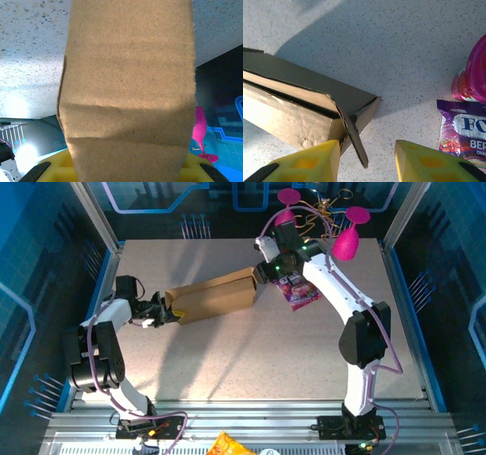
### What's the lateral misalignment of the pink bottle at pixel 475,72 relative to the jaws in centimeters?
right: 12.9 cm

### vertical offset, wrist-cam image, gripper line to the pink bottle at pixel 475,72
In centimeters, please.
up: 1.6 cm

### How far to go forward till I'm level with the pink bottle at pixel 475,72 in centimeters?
~10.0 cm

